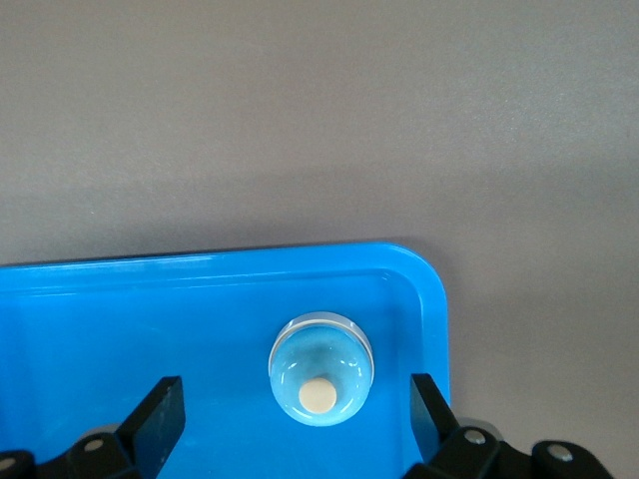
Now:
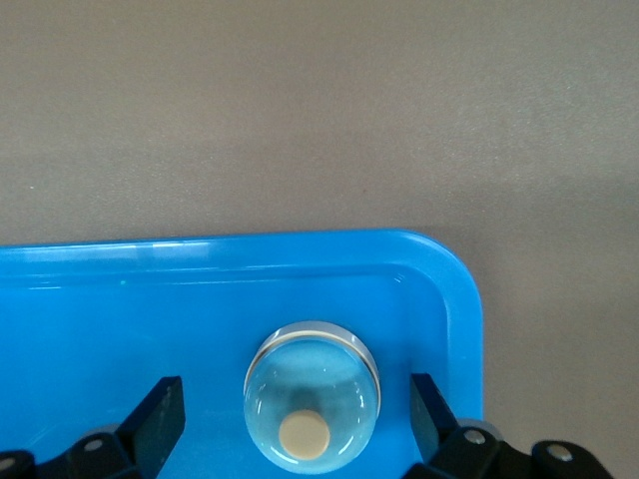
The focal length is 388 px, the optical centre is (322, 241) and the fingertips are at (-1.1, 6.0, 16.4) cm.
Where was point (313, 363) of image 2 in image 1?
[321, 343]
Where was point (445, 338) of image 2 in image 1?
[420, 322]
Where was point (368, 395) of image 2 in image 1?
[364, 366]
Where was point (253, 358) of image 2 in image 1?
[273, 342]
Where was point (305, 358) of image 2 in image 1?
[315, 340]
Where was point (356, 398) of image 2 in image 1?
[355, 369]
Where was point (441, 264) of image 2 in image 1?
[416, 268]
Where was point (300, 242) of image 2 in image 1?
[309, 254]
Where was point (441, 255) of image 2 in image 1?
[416, 262]
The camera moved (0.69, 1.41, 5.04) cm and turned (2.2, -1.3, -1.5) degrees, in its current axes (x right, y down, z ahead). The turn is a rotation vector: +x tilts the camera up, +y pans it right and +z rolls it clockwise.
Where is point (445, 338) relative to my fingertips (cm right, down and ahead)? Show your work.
Same point in image 1: (420, 322)
Lens distortion: small
Corrected for the turn = (420, 322) rotated by (-2.2, 1.3, 1.5) degrees = (428, 341)
Parallax in x = 428 - 445 = -17 px
Pixels from centre = 428 - 322 = 106 px
Depth = (focal length × move right - pixels from centre × move ahead) / parallax = (388 × 0.69 - 106 × 5.04) / (-17) = (267.72 - 534.24) / (-17) = -266.52 / (-17) = 15.7 cm
Right of the camera = (x - centre x) × depth / focal length = (445 - 322) × 15.7 / 388 = 5.0 cm
Down from the camera = (y - centre y) × depth / focal length = (338 - 241) × 15.7 / 388 = 3.9 cm
Offset = (right, down, depth) - fingertips = (5.0, 3.9, 15.7) - (-1.1, 6.0, 16.4) = (6.1, -2.1, -0.7) cm
Would closing now pinch that exact spot? no
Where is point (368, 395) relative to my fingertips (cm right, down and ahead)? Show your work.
Same point in image 1: (364, 366)
Lens distortion: small
Corrected for the turn = (364, 366) rotated by (-2.2, 1.3, 1.5) degrees = (370, 384)
Parallax in y = 384 - 395 = -11 px
Pixels from centre = 384 - 241 = 143 px
Depth = (focal length × move down - pixels from centre × move ahead) / parallax = (388 × 1.41 - 143 × 5.04) / (-11) = (547.08 - 720.72) / (-11) = -173.64 / (-11) = 15.8 cm
Right of the camera = (x - centre x) × depth / focal length = (368 - 322) × 15.8 / 388 = 1.9 cm
Down from the camera = (y - centre y) × depth / focal length = (395 - 241) × 15.8 / 388 = 6.3 cm
Offset = (right, down, depth) - fingertips = (1.9, 6.3, 15.8) - (-1.1, 6.0, 16.4) = (3.0, 0.3, -0.6) cm
Would closing now pinch that exact spot? maybe
